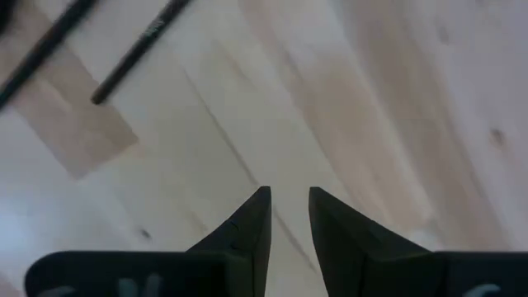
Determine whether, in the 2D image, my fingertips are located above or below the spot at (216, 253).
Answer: above
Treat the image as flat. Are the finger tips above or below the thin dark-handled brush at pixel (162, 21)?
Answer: below
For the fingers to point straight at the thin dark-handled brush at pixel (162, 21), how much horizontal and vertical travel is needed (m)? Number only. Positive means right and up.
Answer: (-0.065, 0.070)
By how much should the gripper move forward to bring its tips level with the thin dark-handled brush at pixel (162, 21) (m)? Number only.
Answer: 0.060
